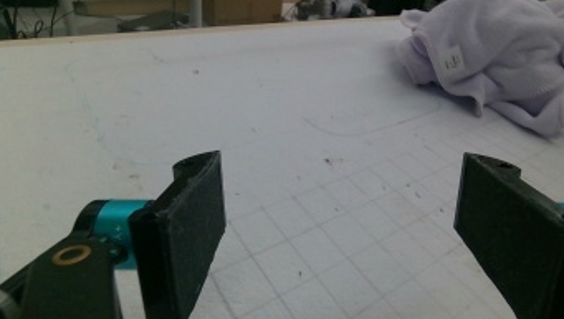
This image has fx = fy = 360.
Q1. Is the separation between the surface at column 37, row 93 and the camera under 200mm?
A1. no

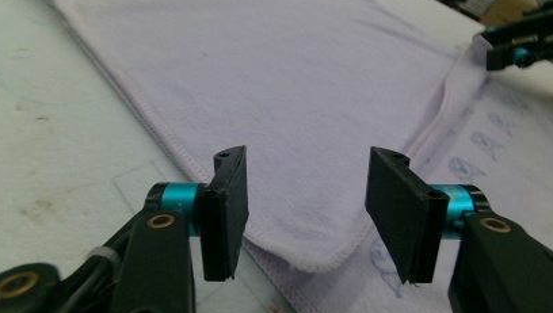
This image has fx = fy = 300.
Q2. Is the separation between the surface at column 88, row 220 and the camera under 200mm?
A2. yes

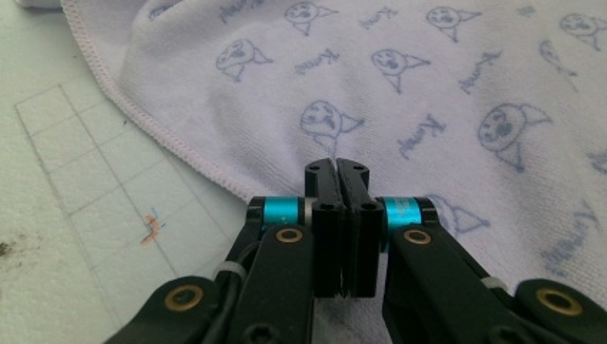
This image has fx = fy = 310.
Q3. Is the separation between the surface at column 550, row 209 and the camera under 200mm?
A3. yes

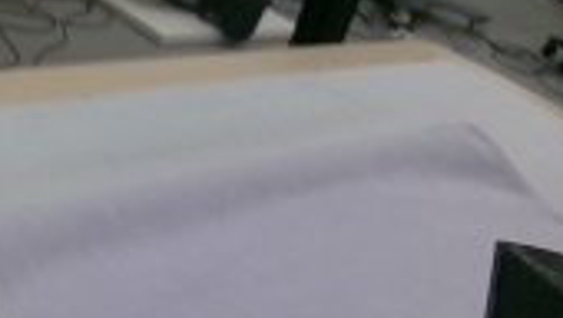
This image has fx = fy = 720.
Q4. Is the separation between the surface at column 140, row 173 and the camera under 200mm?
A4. no

